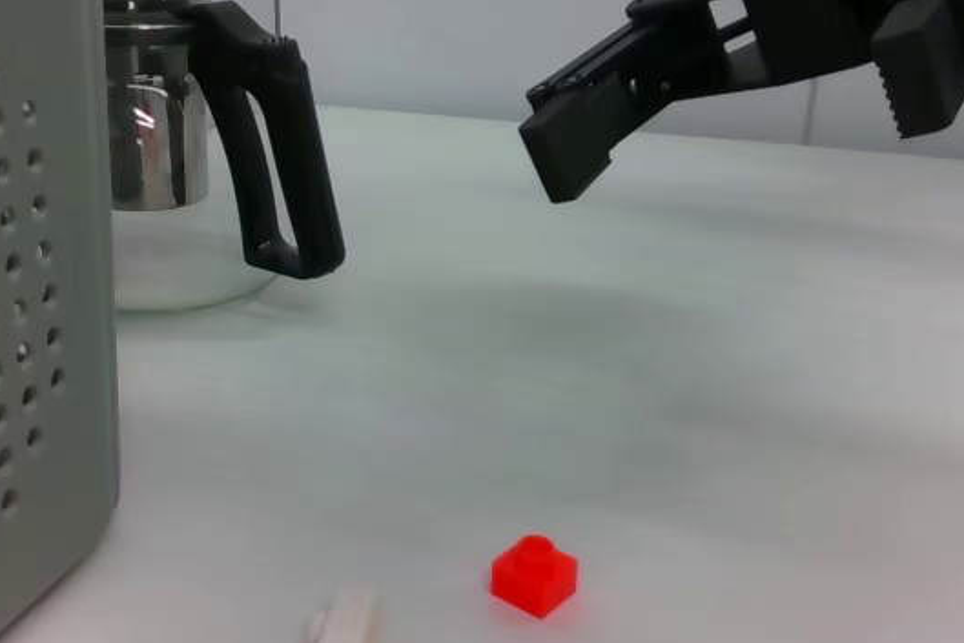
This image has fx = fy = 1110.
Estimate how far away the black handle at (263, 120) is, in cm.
41.9
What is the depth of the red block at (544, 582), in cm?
26.3
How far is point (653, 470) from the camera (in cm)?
33.7
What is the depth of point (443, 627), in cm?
26.7
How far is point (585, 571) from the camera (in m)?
0.29
